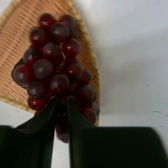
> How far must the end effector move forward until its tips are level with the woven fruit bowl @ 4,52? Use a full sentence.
Counting only the direction the gripper points, the woven fruit bowl @ 4,52 is ahead of the jaw tips by 11.6 centimeters.
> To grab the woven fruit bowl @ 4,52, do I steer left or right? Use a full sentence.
In this image, the woven fruit bowl @ 4,52 sits on the gripper's left.
